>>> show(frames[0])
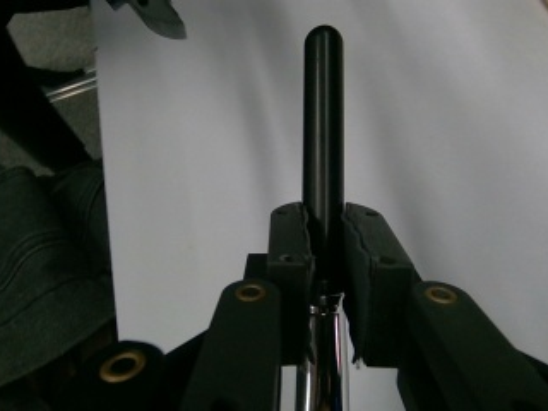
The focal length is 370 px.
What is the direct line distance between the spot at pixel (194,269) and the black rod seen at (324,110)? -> I get 12.9 centimetres.
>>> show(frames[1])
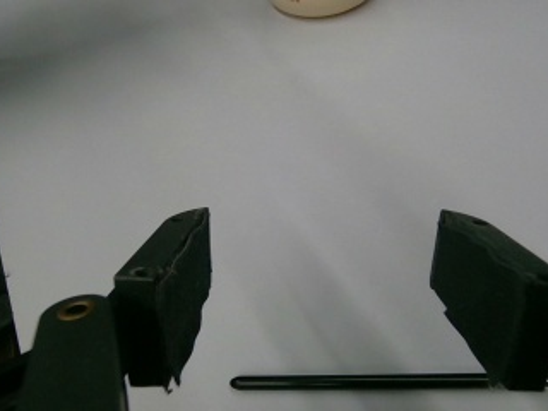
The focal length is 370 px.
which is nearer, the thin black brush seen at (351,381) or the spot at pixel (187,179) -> That's the thin black brush seen at (351,381).
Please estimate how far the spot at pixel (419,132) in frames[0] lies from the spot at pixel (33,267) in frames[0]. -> 25.9 centimetres
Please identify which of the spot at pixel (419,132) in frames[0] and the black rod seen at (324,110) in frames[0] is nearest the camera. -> The black rod seen at (324,110) in frames[0], it seems.
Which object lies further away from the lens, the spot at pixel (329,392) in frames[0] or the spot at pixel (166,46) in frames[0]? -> The spot at pixel (166,46) in frames[0] is deeper.
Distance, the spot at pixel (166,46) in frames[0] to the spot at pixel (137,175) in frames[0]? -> 9.5 centimetres
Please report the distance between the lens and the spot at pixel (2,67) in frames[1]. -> Roughly 36.2 centimetres.
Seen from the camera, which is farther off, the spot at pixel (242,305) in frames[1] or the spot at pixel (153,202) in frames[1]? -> the spot at pixel (153,202) in frames[1]
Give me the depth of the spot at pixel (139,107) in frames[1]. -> That's 28.9 centimetres.
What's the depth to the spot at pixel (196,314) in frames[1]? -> Close to 8.5 centimetres.
